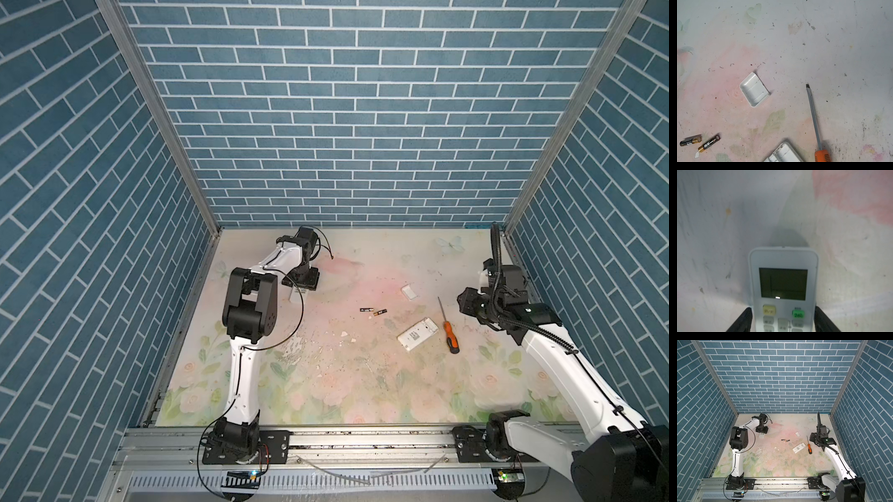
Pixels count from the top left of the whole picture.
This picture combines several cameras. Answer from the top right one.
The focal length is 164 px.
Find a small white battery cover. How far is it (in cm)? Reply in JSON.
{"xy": [754, 89], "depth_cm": 30.4}
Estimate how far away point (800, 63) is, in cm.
29.1
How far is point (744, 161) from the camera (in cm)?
28.5
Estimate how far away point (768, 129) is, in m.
0.28
